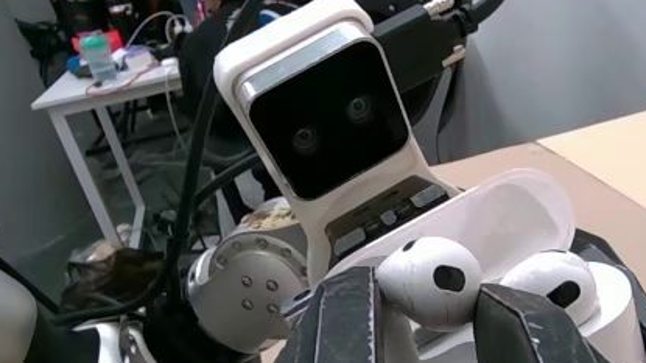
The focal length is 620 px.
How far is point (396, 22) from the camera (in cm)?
18.5
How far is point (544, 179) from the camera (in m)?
0.12
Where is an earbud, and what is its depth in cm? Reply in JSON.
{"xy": [554, 274], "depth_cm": 11.0}
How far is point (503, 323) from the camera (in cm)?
8.3
